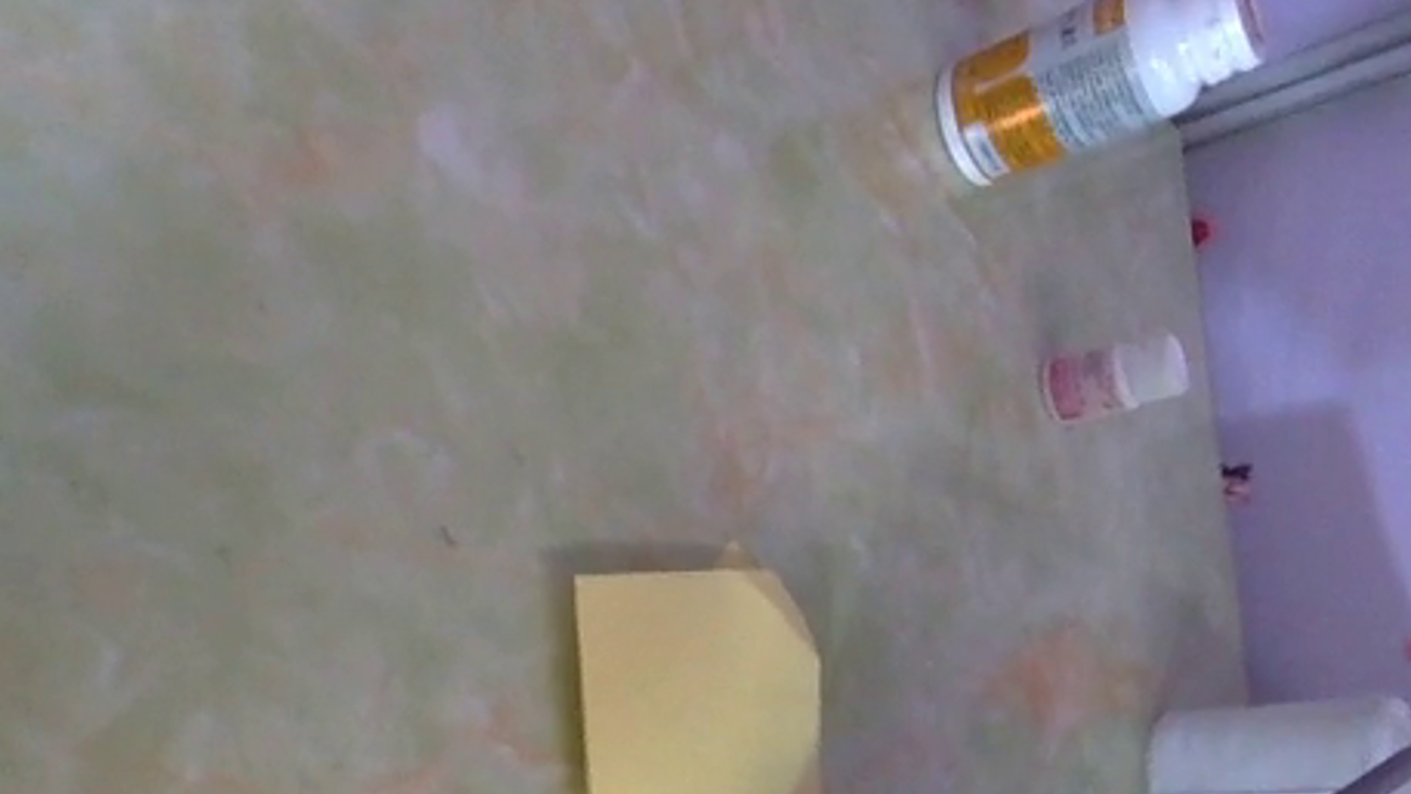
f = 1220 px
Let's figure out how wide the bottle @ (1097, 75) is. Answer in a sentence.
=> The bottle @ (1097, 75) is approximately 4.8 cm in width.
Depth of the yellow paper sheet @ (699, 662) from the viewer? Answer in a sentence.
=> The range from the camera to the yellow paper sheet @ (699, 662) is 30.5 cm.
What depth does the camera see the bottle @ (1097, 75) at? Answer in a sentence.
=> The bottle @ (1097, 75) lies at roughly 43.8 cm from the camera.
